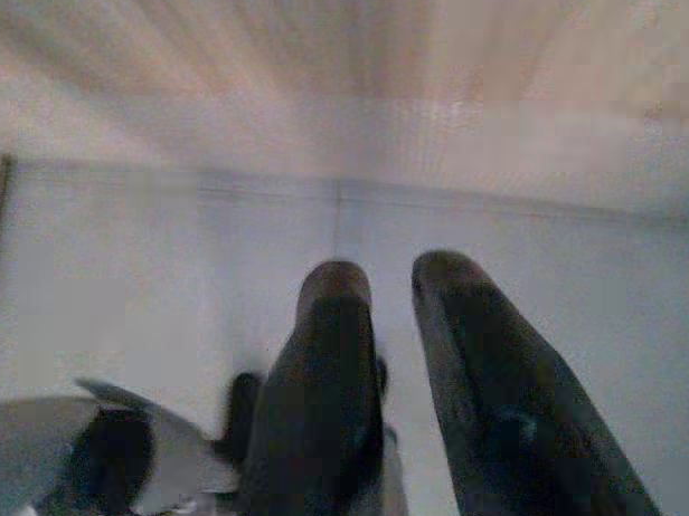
Is the spot at pixel (67, 35) farther from the camera than the spot at pixel (171, 10), or is it the other way around? Return JSON.
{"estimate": "spot at pixel (67, 35)"}
how far away is the spot at pixel (428, 163) from the camera in this shot
I need it in millimetres. No need to be exact. Return JSON.
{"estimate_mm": 501}
Out of the spot at pixel (409, 117) and the spot at pixel (563, 89), which one is the farther away? Return JSON.
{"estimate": "spot at pixel (409, 117)"}
